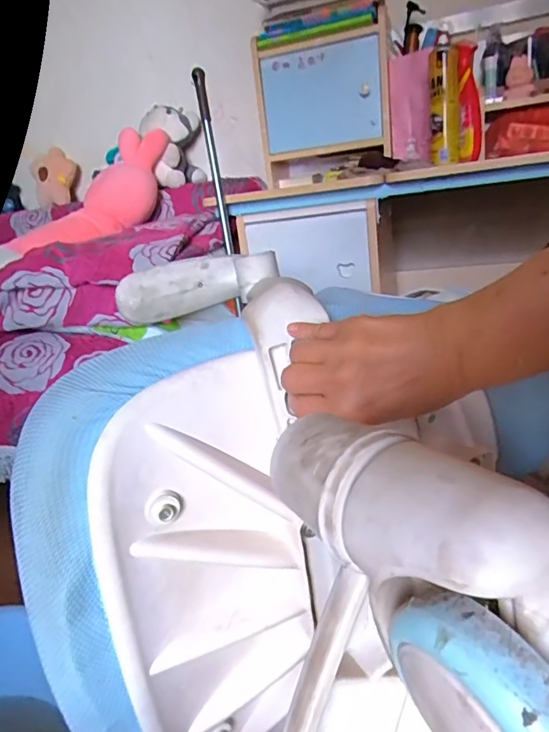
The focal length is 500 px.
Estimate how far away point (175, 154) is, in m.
1.601
